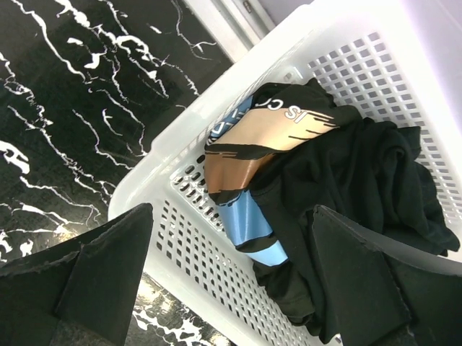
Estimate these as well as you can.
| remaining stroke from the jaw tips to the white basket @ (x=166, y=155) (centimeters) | 4.2 |
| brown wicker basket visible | no |
